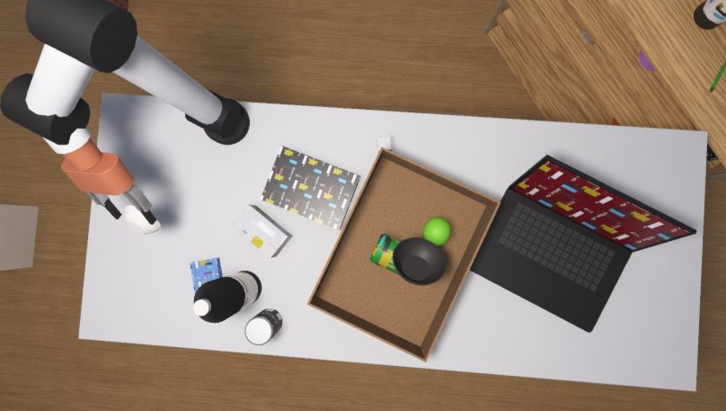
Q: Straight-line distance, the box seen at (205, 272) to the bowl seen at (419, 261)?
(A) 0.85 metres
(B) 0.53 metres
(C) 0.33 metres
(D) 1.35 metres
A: (B) 0.53 metres
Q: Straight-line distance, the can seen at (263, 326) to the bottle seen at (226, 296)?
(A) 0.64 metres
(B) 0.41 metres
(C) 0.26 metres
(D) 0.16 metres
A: (D) 0.16 metres
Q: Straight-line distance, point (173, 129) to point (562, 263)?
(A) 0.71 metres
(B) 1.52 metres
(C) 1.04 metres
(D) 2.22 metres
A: (C) 1.04 metres
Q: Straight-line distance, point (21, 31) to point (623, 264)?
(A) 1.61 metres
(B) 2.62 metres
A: (B) 2.62 metres
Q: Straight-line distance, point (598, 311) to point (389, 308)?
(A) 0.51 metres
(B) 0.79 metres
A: (A) 0.51 metres
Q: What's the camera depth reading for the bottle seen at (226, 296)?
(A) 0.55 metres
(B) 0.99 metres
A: (B) 0.99 metres
